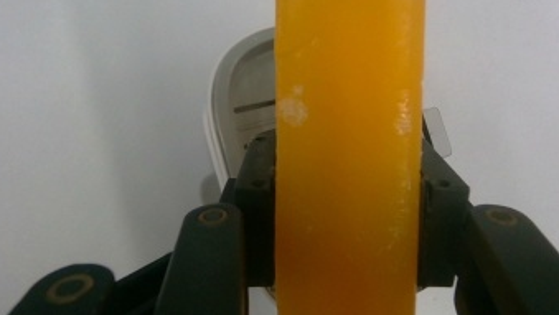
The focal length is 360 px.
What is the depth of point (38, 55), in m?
0.193
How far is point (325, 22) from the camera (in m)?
0.068
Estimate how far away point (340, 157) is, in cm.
7.0
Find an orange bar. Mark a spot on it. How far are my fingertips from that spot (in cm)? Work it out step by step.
Where the fingertips would meet: pixel (332, 159), depth ≈ 11.2 cm
Orange bar: pixel (350, 2), depth ≈ 6.7 cm
Forward = object depth - fingertip depth = 6.7 - 11.2 = -4.5 cm
Right of the fingertips ≈ 0.0 cm
Down from the fingertips ≈ -3.2 cm
Total distance = √(forward² + right² + down²) = √((-4.5)² + 0.0² + (-3.2)²) = 5.5 cm
